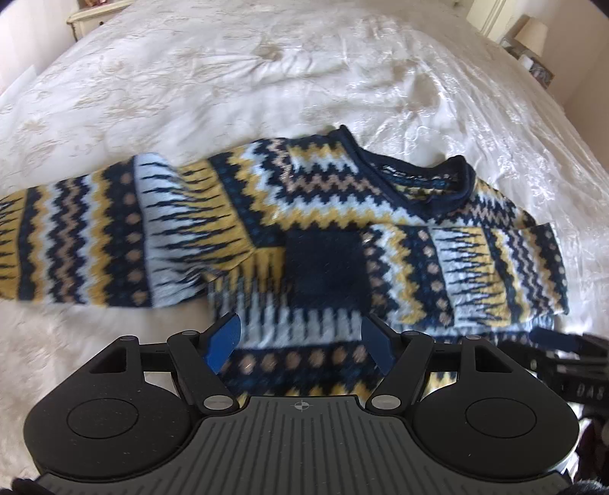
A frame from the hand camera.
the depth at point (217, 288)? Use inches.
Roughly 8.0 inches.
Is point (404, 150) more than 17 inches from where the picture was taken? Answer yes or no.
no
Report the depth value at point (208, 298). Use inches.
It's 8.1 inches away.
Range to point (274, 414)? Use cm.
It's roughly 5.8 centimetres from the lens.
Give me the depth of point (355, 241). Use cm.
Maybe 24.3 centimetres.
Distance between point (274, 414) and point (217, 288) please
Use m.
Around 0.156 metres.
